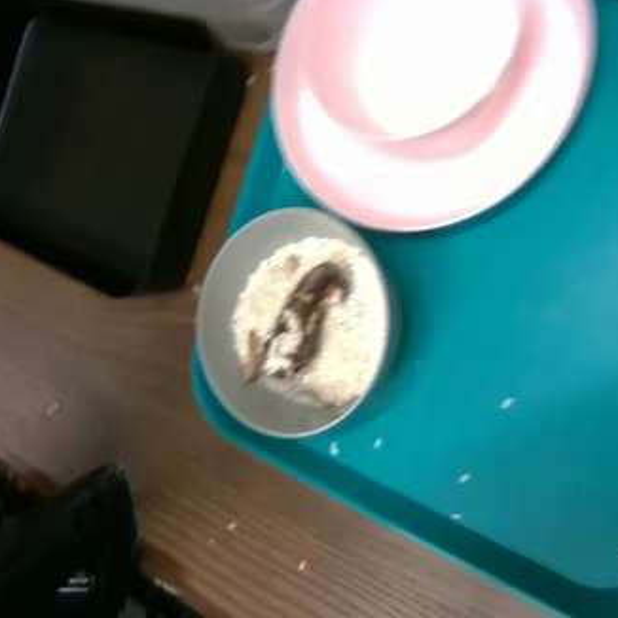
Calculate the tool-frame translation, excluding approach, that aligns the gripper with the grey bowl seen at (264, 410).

left 6.7 centimeters; down 13.8 centimeters

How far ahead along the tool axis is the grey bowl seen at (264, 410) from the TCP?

20.5 centimeters

